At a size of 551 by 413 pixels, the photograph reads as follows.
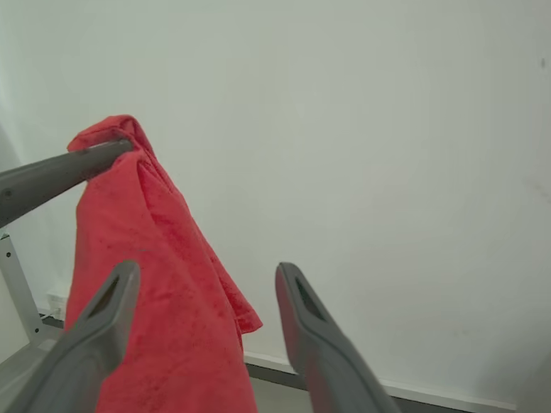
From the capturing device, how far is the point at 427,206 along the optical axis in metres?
0.550

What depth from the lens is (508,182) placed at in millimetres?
513

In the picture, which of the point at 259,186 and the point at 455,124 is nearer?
the point at 455,124

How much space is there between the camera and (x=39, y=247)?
0.883m

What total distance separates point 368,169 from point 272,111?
0.571 ft

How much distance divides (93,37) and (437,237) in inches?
27.33

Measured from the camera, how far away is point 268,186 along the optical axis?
0.618 m

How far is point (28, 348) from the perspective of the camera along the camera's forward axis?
2.509 ft

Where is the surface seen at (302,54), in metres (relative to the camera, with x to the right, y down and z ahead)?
(0.034, -0.220, 0.547)

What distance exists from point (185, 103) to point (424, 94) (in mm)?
371

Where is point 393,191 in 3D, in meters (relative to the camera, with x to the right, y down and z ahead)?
(0.170, -0.020, 0.559)

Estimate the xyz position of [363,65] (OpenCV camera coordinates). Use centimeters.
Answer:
(11.5, -19.1, 52.7)

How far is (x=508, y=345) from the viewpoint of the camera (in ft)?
1.867

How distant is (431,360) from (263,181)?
1.384ft

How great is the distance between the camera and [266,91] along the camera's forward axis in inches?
22.69

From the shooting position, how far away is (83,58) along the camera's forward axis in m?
0.665

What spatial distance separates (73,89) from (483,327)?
868 millimetres

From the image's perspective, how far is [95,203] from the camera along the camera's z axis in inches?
6.89

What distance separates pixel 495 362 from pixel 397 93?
44.7 cm

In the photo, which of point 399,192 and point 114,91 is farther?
point 114,91

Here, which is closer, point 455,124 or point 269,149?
point 455,124
